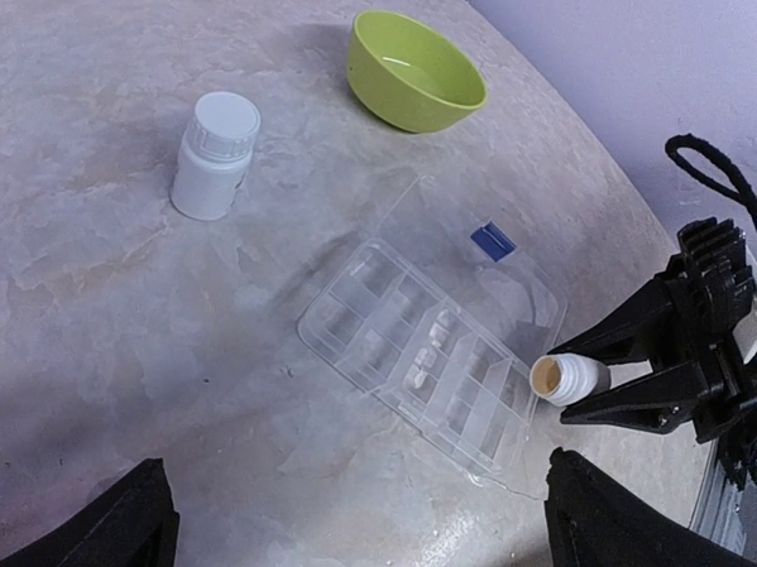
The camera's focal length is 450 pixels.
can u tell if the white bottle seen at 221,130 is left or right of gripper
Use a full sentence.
The white bottle seen at 221,130 is positioned to the gripper's left.
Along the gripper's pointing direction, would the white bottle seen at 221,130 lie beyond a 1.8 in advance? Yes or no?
Yes
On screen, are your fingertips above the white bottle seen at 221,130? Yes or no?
No.
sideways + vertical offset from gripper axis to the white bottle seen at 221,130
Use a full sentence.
It's 2.1 in left and 2.4 in up in the gripper's frame.
